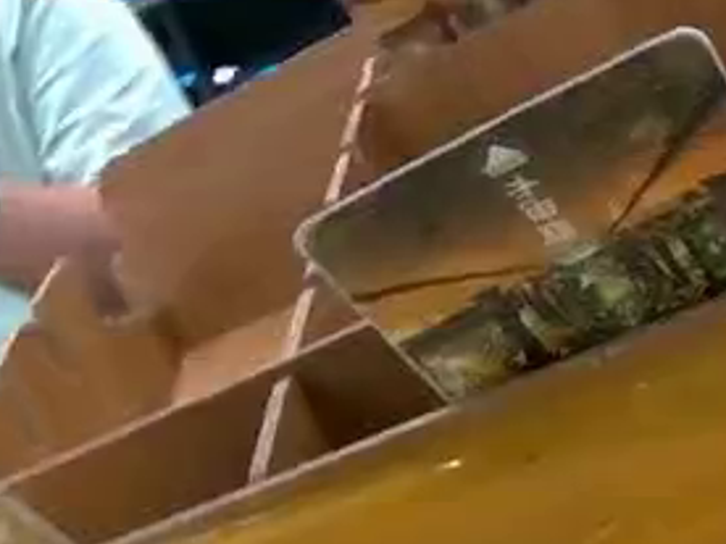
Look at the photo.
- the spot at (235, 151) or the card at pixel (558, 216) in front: The card at pixel (558, 216)
